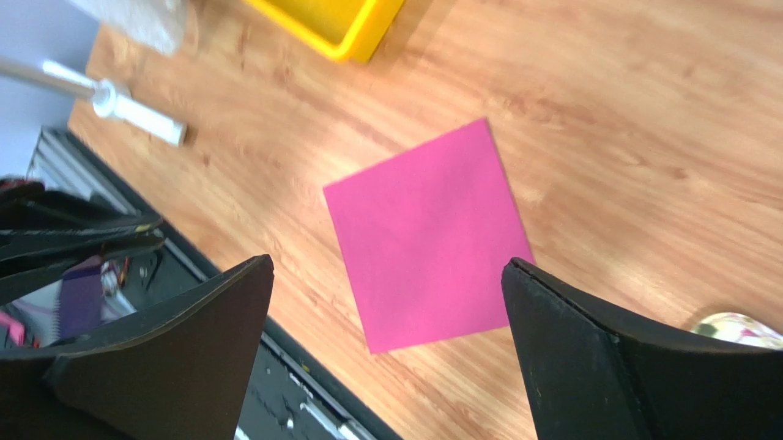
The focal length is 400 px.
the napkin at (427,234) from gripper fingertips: 10.6 inches
